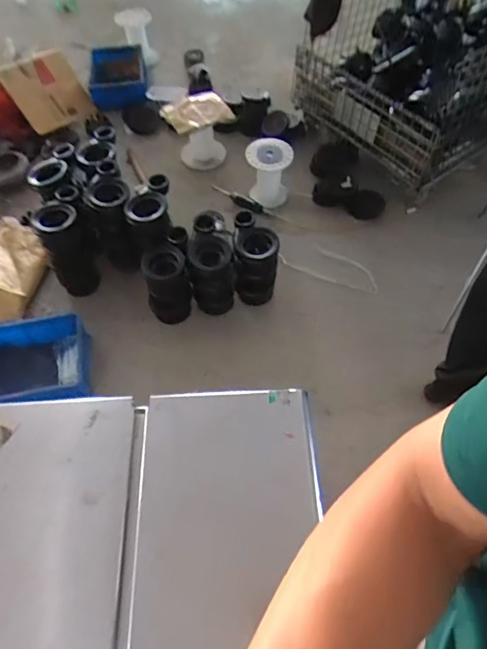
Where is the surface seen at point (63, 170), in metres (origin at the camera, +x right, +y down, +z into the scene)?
(-0.618, -0.529, 1.615)

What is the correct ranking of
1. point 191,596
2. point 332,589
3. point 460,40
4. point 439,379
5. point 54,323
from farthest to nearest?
point 460,40 → point 54,323 → point 439,379 → point 191,596 → point 332,589

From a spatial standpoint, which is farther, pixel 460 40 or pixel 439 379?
pixel 460 40

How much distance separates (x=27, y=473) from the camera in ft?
2.296

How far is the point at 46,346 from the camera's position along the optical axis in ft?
5.247

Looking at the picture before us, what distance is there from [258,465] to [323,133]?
2105 mm

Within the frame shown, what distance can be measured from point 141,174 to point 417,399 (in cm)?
149.3

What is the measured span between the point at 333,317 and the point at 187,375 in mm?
570

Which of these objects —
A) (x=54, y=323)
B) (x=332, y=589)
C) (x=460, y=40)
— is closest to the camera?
(x=332, y=589)

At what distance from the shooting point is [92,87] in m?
2.428

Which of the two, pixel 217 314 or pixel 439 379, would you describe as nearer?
pixel 439 379

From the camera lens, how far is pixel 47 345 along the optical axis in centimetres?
159.9

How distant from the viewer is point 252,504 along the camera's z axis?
0.706 metres

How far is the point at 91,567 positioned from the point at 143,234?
46.45 inches

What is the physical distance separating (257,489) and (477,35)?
2.179 metres

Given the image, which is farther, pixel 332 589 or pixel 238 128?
pixel 238 128

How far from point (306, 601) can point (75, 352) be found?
1449 millimetres

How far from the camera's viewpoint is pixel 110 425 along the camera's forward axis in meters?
0.731

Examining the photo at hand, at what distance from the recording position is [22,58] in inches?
83.72

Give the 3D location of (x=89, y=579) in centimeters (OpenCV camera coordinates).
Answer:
(-20.9, 34.6, 63.8)

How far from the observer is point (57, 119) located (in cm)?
212.9

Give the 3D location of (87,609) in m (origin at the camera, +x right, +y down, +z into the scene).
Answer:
(-0.207, 0.380, 0.626)

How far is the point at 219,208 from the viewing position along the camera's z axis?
213.2cm
